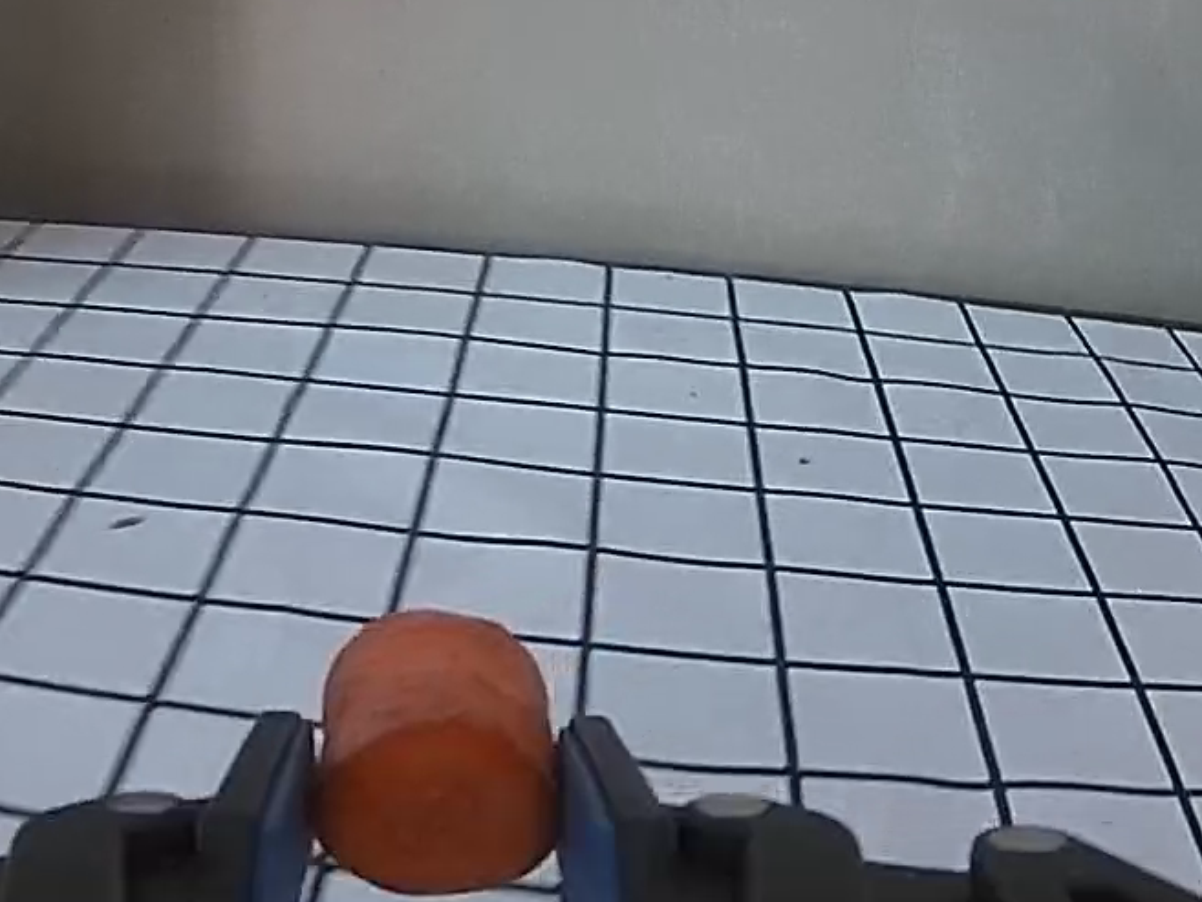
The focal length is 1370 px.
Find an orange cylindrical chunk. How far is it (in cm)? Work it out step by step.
Location: (438, 776)
Edges: (321, 752), (555, 752)
Span in the image = 555 − 321 = 234 px
Real span ≈ 2.3 cm
Depth = focal length × real span / span in the image = 1370 × 2.3 / 234 = 13.5 cm
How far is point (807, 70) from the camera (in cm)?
51.2
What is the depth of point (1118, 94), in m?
0.493
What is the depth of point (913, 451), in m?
0.405
